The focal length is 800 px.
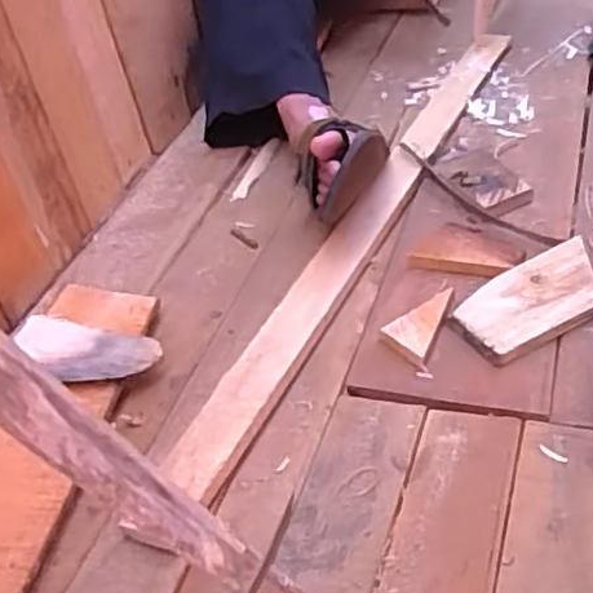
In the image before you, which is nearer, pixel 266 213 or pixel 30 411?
pixel 30 411

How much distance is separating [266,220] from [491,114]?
0.37 meters

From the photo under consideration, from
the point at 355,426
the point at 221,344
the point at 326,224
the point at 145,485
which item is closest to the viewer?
the point at 145,485

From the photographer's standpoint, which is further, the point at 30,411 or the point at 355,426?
the point at 355,426

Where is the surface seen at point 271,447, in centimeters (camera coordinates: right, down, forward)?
(-1.9, 13.7, 72.9)

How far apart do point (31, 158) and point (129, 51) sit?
0.784ft

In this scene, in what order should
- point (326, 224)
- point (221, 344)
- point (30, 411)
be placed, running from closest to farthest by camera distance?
point (30, 411), point (221, 344), point (326, 224)

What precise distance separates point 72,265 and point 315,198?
0.30m

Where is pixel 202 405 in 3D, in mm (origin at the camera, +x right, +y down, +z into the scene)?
(-84, 102, 764)

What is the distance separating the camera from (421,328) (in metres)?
0.79

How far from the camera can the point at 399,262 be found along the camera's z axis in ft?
2.92

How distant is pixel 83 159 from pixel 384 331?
43.1 cm

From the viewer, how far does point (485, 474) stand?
0.67 m

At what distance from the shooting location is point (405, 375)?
2.490ft

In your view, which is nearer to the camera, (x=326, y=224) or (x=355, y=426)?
(x=355, y=426)

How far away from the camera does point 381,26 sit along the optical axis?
4.546ft

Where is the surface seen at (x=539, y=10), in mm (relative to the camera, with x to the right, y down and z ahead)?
(423, -493, 1347)

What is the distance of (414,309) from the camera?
2.629ft

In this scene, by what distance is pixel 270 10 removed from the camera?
3.639 ft

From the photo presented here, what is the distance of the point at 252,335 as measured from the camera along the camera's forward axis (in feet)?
2.72

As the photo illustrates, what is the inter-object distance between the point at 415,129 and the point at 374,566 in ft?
2.11

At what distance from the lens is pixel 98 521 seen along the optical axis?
700mm

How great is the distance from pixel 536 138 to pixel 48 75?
0.60 metres
